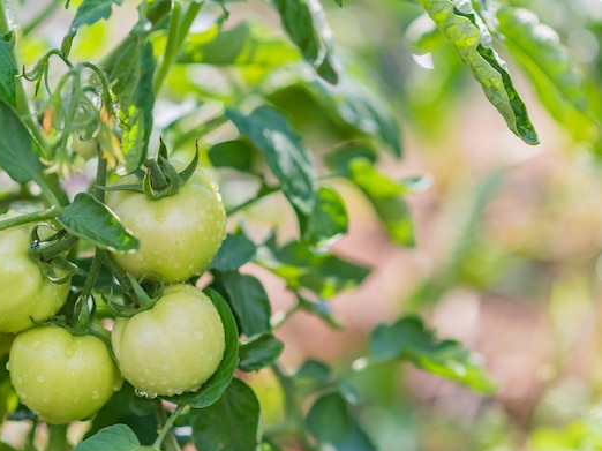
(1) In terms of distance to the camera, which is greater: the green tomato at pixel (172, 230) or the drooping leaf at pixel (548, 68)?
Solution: The drooping leaf.
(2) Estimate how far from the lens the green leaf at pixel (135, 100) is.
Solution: 63.0 cm.
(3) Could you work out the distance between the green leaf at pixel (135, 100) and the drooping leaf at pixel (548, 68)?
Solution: 33.6 cm.
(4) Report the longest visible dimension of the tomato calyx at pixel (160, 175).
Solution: 4.7 cm.
